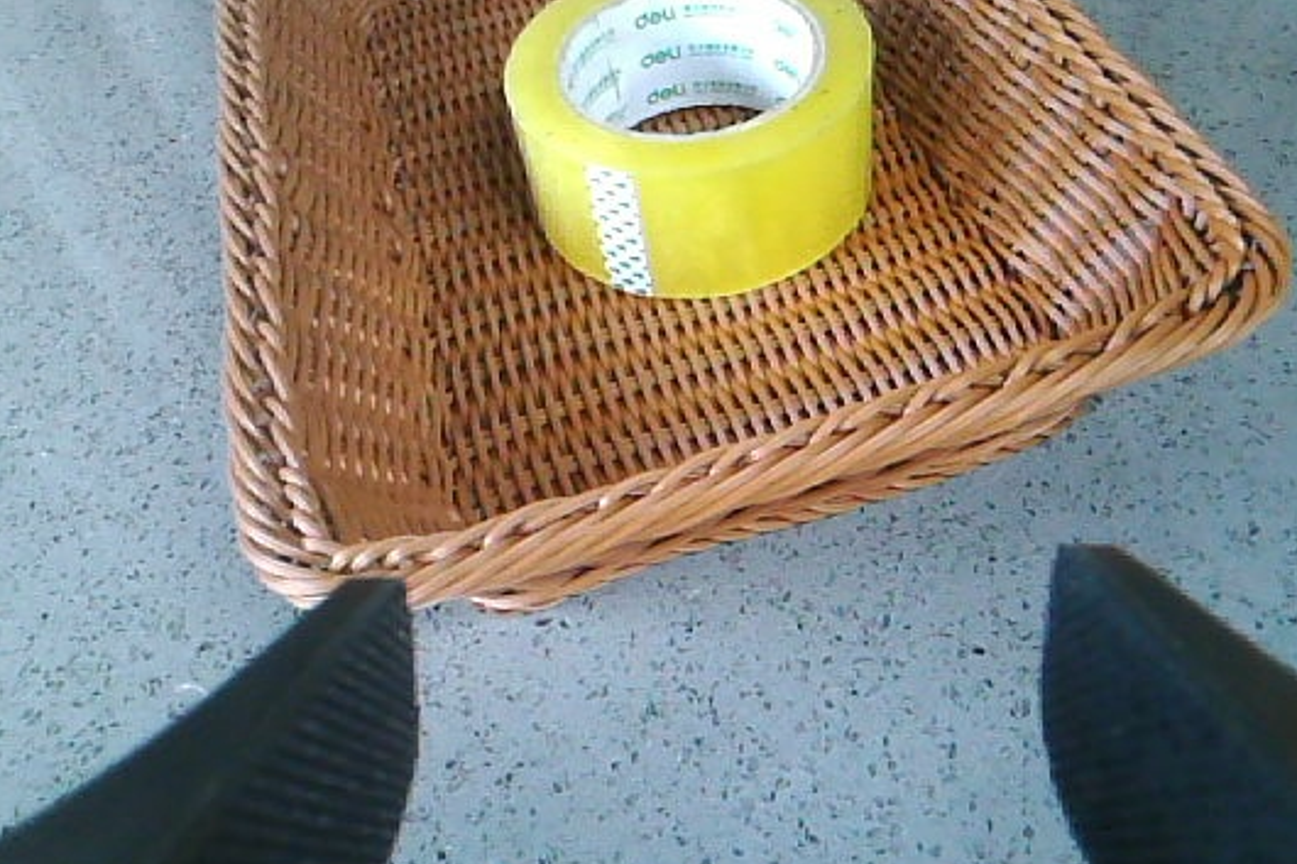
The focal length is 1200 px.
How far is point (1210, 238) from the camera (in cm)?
28.6
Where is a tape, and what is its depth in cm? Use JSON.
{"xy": [713, 214], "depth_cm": 33.0}
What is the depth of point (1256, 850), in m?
0.078
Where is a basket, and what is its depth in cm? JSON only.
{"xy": [468, 422], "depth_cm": 32.9}
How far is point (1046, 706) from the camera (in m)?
0.114
